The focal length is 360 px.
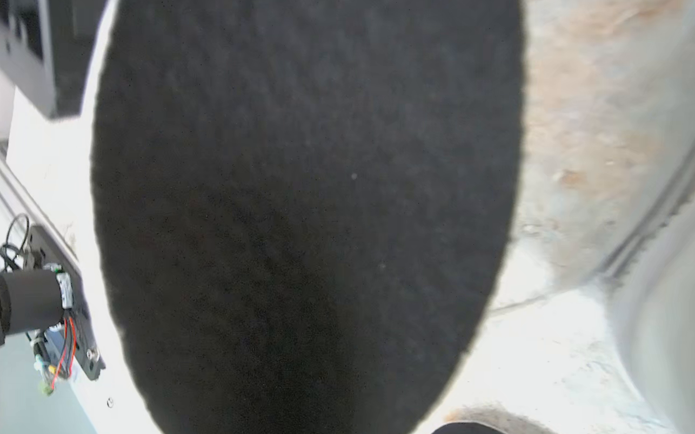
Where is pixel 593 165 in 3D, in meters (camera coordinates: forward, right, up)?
(0.179, 0.097, 0.019)

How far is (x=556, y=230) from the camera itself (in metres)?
0.182

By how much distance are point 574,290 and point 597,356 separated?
26 millimetres

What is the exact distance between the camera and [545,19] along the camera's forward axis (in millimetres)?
188

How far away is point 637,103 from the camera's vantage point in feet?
0.572

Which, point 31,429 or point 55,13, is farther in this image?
point 31,429

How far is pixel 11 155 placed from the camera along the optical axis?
434 millimetres

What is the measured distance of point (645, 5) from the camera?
0.175 metres

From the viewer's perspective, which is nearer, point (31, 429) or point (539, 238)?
point (539, 238)

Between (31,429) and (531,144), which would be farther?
(31,429)

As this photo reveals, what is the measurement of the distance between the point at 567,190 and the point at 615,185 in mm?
15

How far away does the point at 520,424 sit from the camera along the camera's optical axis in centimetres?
18.5

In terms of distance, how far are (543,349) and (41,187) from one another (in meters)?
0.523

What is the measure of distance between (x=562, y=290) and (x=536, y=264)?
0.045 feet

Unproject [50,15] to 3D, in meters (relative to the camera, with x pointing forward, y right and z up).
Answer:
(0.075, -0.069, 0.044)

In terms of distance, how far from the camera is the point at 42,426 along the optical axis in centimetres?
38.8

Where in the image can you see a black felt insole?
(304, 184)

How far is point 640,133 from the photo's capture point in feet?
0.569
